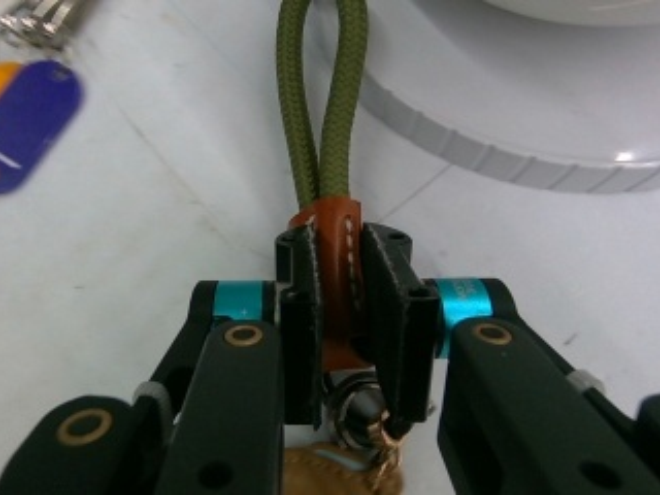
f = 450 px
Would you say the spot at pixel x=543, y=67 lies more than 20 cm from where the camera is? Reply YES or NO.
NO.

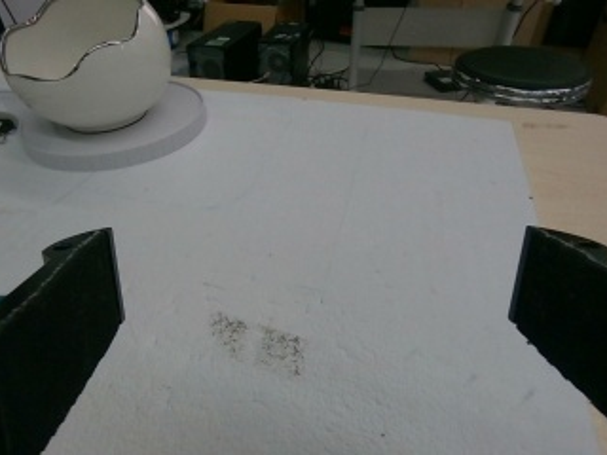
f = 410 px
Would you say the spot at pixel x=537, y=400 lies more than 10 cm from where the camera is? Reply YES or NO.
YES.

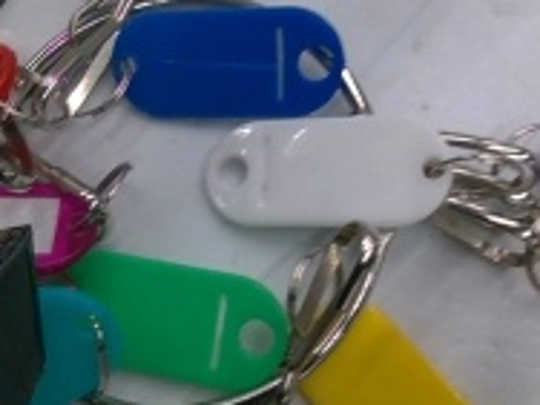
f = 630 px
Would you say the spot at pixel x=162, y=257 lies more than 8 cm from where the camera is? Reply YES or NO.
YES.

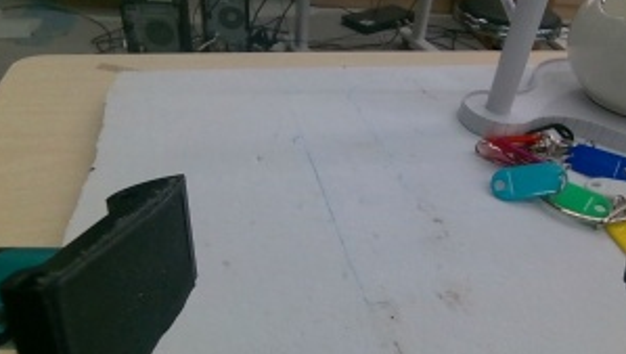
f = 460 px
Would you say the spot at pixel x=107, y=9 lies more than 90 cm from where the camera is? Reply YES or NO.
YES.

